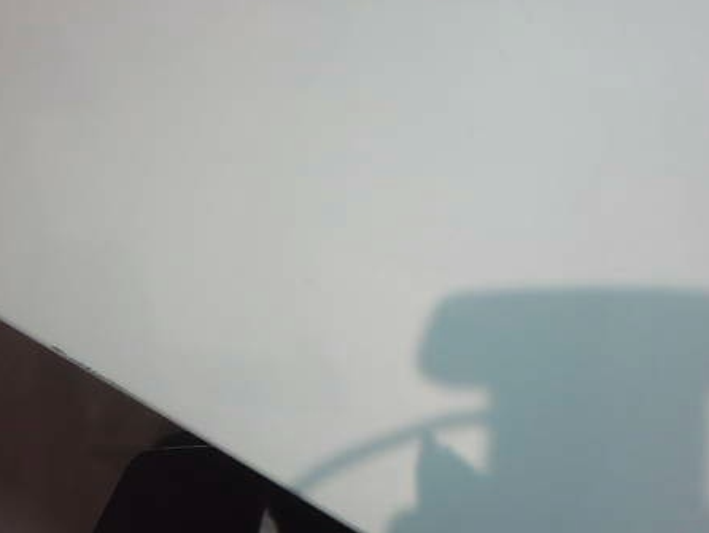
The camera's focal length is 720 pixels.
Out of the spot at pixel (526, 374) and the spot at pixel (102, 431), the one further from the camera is the spot at pixel (102, 431).
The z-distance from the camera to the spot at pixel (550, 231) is 20 cm.
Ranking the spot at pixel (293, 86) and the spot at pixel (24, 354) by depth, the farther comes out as the spot at pixel (24, 354).
